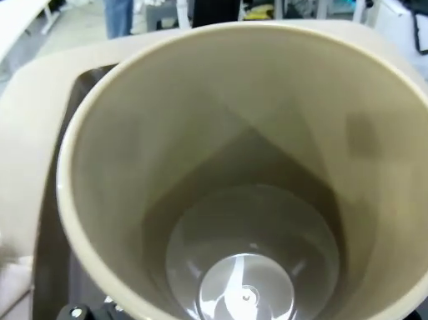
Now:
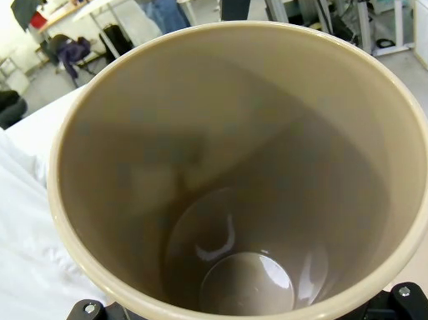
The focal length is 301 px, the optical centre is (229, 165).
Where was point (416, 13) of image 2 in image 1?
[378, 14]
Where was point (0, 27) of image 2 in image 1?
out of view
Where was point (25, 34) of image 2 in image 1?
out of view
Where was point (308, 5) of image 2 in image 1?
out of view
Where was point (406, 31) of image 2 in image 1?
hidden
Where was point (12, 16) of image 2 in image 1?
out of view
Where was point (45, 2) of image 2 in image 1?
out of view
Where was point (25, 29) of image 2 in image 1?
out of view
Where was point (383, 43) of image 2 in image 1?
hidden
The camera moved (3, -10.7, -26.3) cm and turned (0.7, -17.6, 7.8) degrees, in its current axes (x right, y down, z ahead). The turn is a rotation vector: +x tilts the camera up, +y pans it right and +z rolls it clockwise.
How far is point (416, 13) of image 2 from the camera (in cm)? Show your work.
In image 1: (378, 14)
Lens distortion: too large to triangulate
Estimated depth: about 155.7 cm
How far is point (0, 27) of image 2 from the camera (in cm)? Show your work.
In image 1: out of view, so can't triangulate
Estimated depth: about 343.2 cm
